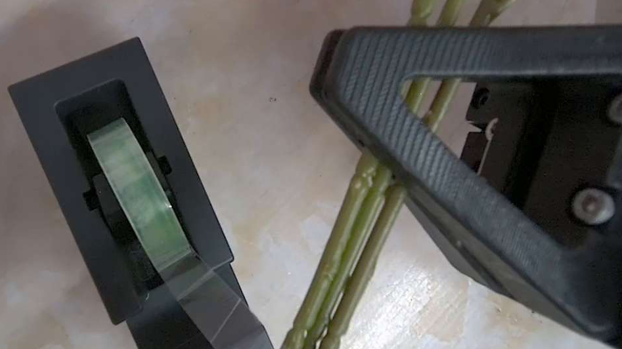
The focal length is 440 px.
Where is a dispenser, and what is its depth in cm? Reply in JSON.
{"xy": [45, 118], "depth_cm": 13.7}
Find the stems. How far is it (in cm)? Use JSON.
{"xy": [338, 235], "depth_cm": 9.7}
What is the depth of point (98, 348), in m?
0.188
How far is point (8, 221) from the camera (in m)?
0.183
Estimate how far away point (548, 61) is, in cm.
9.1
